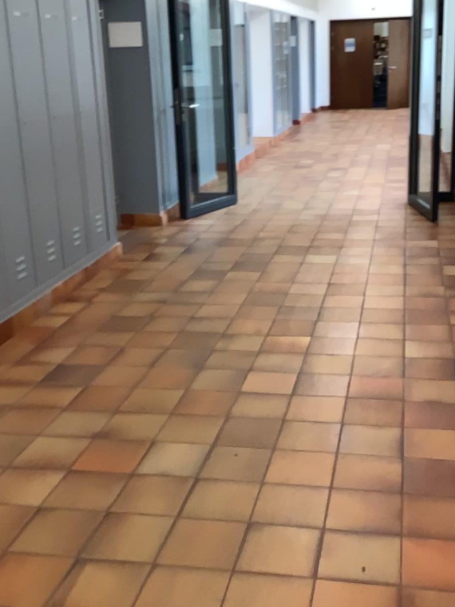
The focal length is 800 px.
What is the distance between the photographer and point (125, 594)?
7.76 feet

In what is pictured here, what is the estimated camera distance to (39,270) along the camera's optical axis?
4930mm

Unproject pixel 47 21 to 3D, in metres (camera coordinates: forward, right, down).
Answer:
(4.74, -1.09, -1.70)

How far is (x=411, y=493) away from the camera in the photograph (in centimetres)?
280

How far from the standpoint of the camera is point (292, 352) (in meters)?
4.12

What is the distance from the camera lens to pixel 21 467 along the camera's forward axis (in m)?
3.10

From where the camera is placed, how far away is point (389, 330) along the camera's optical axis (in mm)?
4352

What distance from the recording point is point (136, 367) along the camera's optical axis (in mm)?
4015

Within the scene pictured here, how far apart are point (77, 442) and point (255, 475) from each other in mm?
774

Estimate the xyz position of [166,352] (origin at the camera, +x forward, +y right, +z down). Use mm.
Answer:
(4185, -317, 254)

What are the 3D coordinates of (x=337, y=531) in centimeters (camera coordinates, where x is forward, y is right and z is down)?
(262, 36, 73)

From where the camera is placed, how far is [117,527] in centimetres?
269

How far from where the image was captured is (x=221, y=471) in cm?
301
